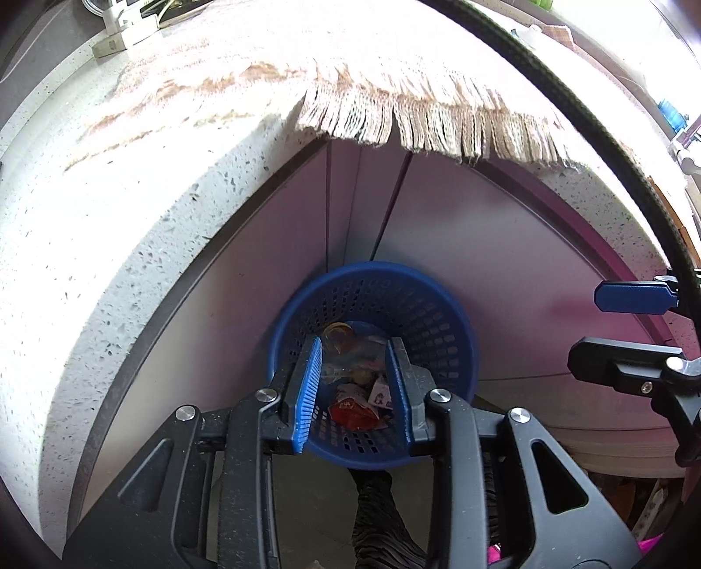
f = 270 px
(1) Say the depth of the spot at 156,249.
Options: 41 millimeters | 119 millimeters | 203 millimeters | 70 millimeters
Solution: 70 millimeters
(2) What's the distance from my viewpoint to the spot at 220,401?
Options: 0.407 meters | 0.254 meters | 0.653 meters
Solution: 0.254 meters
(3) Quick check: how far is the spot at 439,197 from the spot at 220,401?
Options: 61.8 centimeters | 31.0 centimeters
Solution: 31.0 centimeters
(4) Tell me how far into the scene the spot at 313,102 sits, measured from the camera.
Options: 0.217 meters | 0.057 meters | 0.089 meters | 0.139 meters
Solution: 0.089 meters
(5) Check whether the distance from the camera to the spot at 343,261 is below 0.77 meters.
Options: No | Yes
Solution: Yes
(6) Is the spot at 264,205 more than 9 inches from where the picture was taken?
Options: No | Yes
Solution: No
